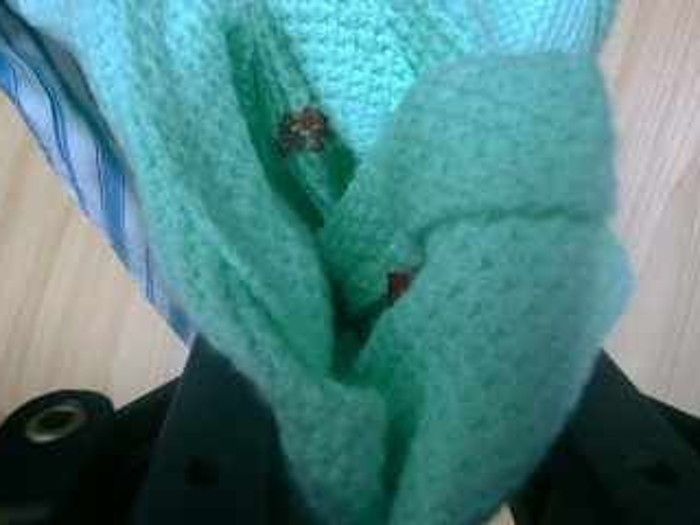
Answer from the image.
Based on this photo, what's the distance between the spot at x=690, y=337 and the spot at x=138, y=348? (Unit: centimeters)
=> The estimated distance from the spot at x=138, y=348 to the spot at x=690, y=337 is 25 cm.
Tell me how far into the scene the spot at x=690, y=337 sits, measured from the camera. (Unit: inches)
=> The camera is separated from the spot at x=690, y=337 by 8 in.
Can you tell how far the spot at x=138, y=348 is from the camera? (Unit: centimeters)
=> Relative to the camera, the spot at x=138, y=348 sits at a depth of 24 cm.
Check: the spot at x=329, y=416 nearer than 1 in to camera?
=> no
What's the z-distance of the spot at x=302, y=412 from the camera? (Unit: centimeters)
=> Relative to the camera, the spot at x=302, y=412 sits at a depth of 6 cm.
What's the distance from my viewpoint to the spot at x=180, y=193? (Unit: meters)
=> The depth of the spot at x=180, y=193 is 0.07 m.
